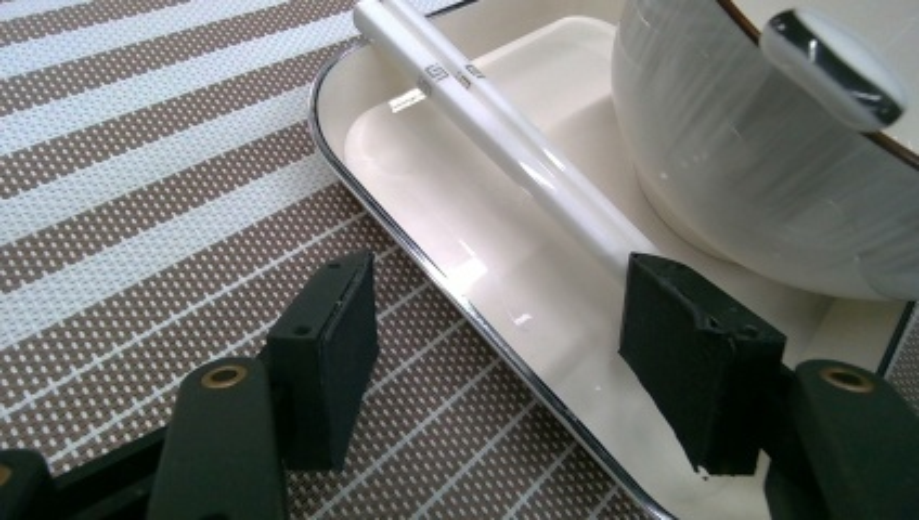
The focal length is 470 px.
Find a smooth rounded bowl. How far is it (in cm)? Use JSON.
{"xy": [761, 163], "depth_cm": 8.4}
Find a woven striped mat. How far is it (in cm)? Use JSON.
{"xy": [139, 152], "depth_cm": 11.5}
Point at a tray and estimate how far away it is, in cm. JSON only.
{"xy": [456, 163], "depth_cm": 13.3}
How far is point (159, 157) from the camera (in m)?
0.116
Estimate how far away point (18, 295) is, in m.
0.095
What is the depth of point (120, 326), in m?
0.097
